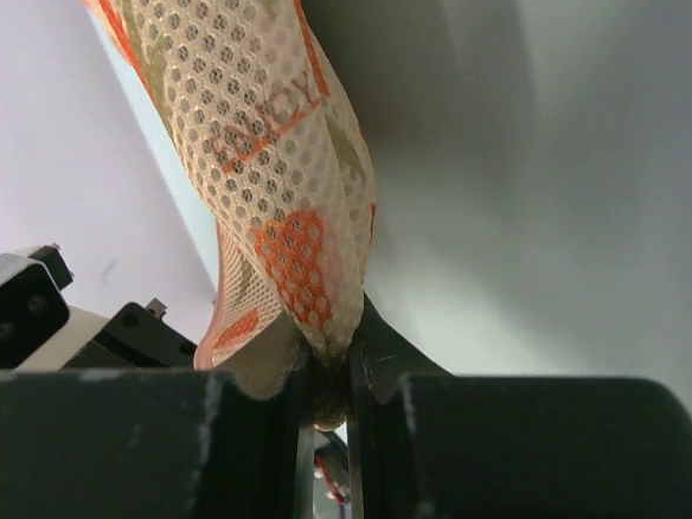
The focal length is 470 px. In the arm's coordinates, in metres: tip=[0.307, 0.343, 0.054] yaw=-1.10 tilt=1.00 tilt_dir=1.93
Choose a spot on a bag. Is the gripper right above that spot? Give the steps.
Bag: pixel (248, 129)
Going straight down, the gripper lands at: (439, 232)
Gap right in the picture ≈ 0.007 m, after correcting for the viewing angle (in raw pixels, the point is left of the landing spot)
Gap up in the picture ≈ 0.071 m
Picture right, in the arm's axes = (cos(yaw), sin(yaw)) = (cos(-1.10), sin(-1.10)) = (0.454, -0.891)
Picture up, in the arm's axes = (-sin(yaw), cos(yaw)) = (0.891, 0.454)
Move = gap right · picture right + gap up · picture up = 0.007 · (0.454, -0.891) + 0.071 · (0.891, 0.454) = (0.066, 0.026) m
New position = tip + move = (0.307, 0.343) + (0.066, 0.026) = (0.373, 0.369) m
Length of the move = √(0.066² + 0.026²) = 0.071 m
Lined up (within 0.02 m)? 0.071 ≥ 0.02, so no
